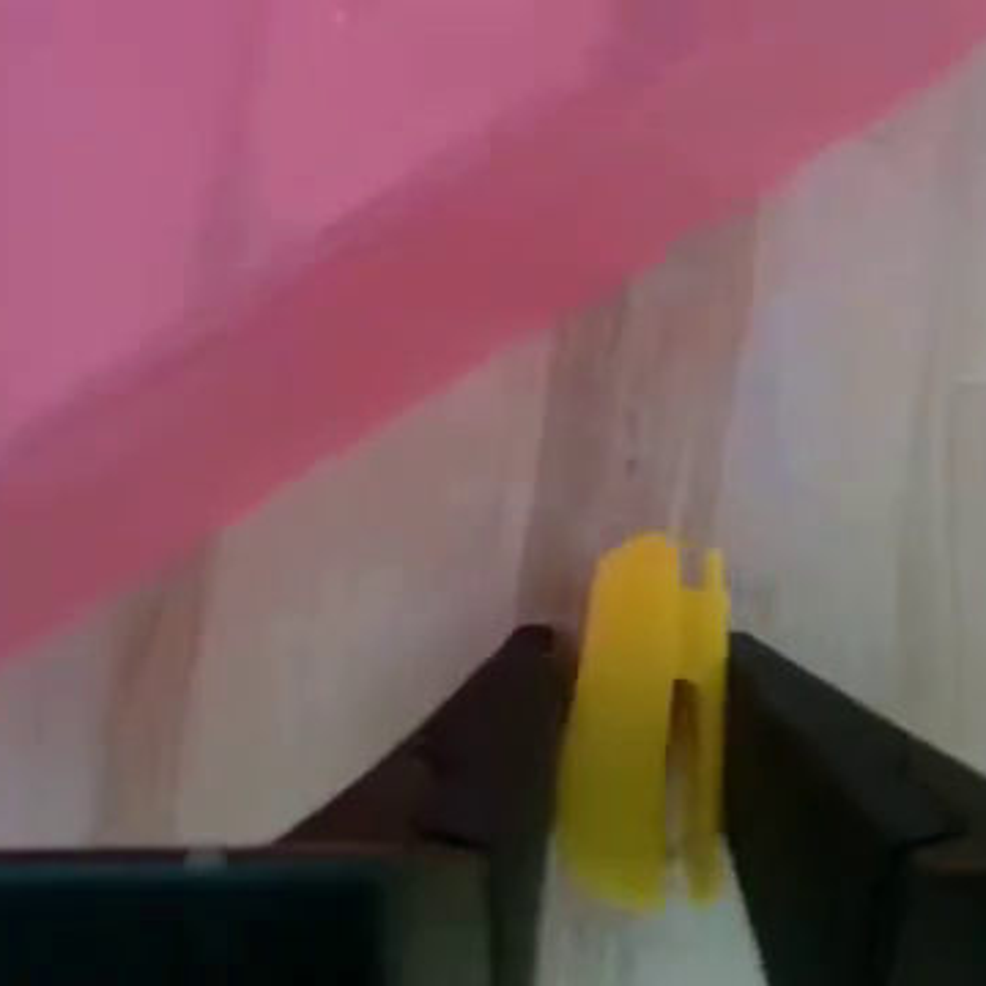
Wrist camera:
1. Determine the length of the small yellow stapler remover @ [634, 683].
It's 3.7 centimetres long.
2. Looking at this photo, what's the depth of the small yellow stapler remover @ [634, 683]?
8.5 centimetres from the camera.
